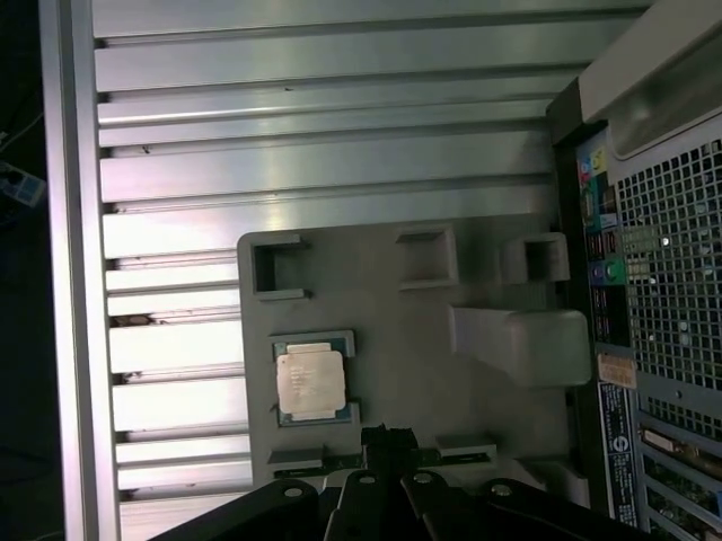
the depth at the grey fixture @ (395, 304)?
~30.5 centimetres
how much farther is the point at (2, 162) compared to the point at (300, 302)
~77.9 centimetres
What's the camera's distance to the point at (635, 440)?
~28.5 centimetres
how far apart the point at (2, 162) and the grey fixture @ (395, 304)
~122.8 centimetres
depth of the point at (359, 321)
~30.4 centimetres
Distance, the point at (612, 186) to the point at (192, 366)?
~29.4 centimetres
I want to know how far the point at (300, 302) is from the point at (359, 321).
~4.2 centimetres
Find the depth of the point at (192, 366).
~30.7 centimetres
